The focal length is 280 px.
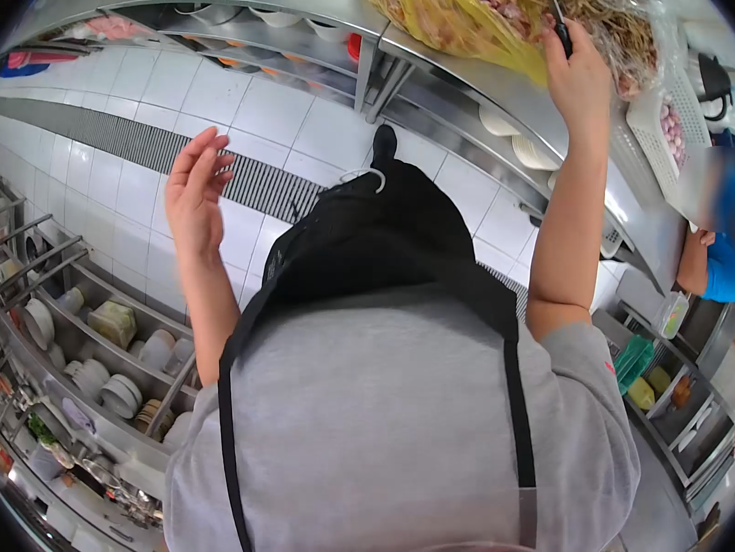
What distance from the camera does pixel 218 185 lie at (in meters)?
0.27

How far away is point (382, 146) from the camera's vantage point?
1.03 metres

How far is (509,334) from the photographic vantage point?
0.16 m

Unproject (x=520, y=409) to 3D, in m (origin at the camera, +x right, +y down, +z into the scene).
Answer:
(0.084, 0.074, 0.127)

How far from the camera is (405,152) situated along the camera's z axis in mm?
1069

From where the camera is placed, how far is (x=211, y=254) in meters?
0.26

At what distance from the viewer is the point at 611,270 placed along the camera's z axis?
54.83 inches

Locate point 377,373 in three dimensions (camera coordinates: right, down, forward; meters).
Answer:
(0.006, 0.059, 0.164)

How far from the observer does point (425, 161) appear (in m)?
1.09

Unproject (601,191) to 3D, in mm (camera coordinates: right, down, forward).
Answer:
(215, -77, 184)

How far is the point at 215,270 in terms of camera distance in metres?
0.27

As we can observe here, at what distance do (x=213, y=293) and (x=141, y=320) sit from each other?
124.6 centimetres

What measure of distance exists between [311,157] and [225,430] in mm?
1111

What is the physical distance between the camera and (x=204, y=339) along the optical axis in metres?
0.27
